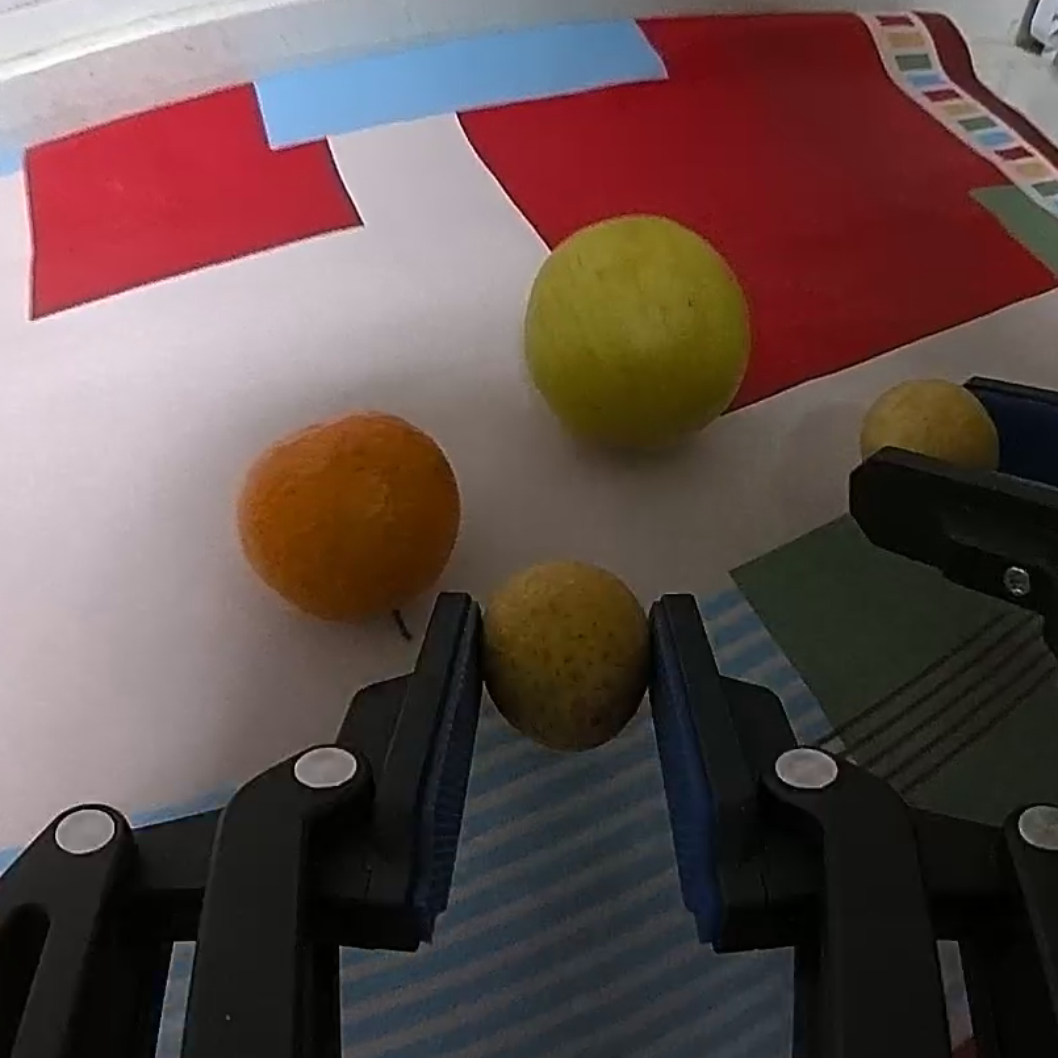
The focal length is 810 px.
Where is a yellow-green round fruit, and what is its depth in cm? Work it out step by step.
Location: (635, 334)
Endpoints: (636, 216), (636, 447)
Size in pixels = 447 − 216 = 231 px
True size ≈ 4.8 cm
Distance = focal length × true size / size in pixels = 810 × 4.8 / 231 = 16.8 cm
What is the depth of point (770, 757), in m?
0.082
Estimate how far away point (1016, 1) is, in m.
0.417
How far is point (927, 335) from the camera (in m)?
0.223
